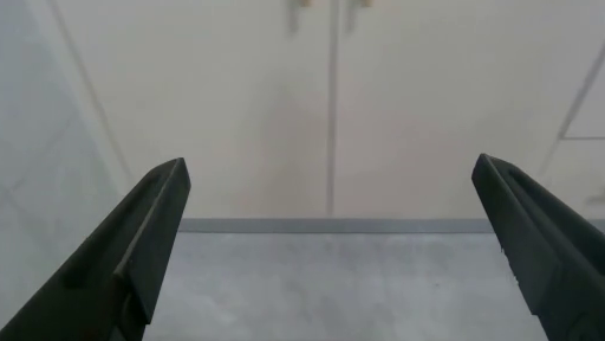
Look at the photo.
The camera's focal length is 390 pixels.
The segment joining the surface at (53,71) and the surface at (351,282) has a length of 0.70 meters.
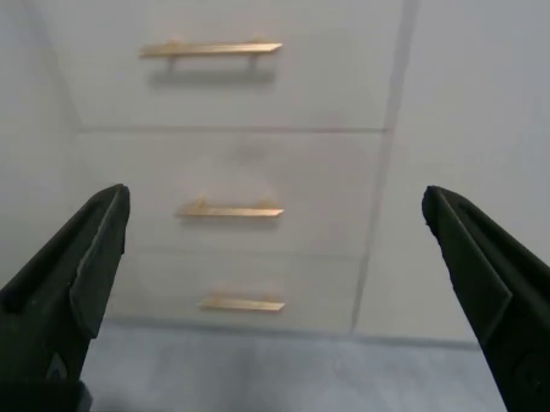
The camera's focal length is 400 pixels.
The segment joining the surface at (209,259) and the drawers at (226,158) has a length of 0.22 meters.
